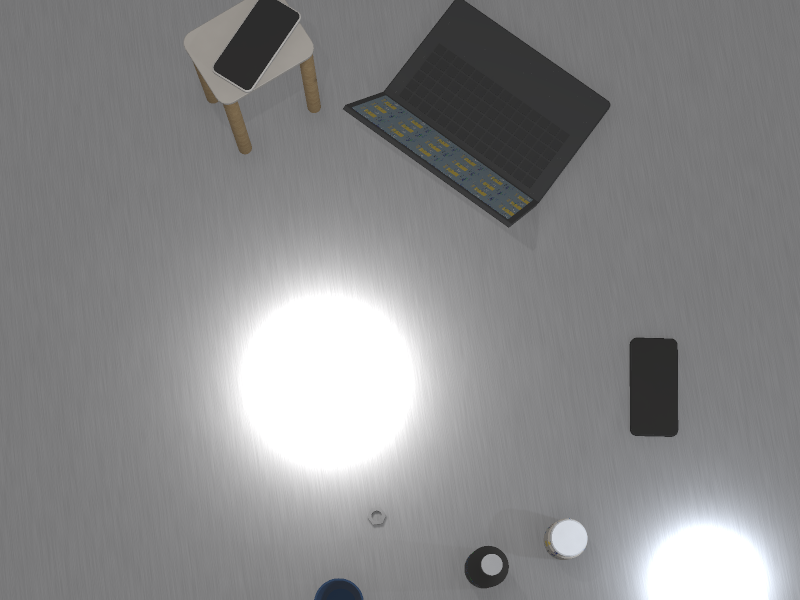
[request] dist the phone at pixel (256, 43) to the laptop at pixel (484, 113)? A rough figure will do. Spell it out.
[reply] forty-four centimetres
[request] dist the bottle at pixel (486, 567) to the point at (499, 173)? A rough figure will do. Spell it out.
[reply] sixty-seven centimetres
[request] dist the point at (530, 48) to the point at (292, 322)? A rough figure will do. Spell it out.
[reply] sixty centimetres
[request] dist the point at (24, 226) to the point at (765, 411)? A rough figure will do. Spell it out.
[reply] one hundred twenty-two centimetres
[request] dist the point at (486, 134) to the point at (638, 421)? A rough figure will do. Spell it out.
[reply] fifty-two centimetres
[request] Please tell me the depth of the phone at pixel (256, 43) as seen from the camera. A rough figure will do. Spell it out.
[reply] two hundred thirty-eight centimetres
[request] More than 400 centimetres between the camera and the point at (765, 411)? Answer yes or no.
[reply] no
